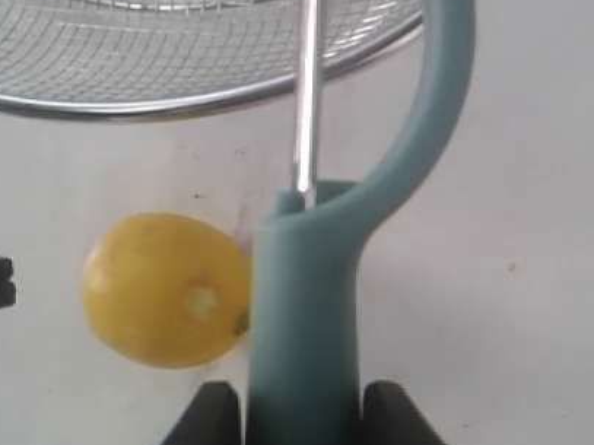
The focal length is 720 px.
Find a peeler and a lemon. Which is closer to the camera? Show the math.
Peeler: pixel (305, 318), depth ~ 10.8 cm
Lemon: pixel (167, 291), depth ~ 24.9 cm
Depths: 10.8 < 24.9
Closer to the camera: peeler
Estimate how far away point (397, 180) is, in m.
0.116
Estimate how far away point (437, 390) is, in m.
0.271
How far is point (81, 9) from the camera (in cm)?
29.5
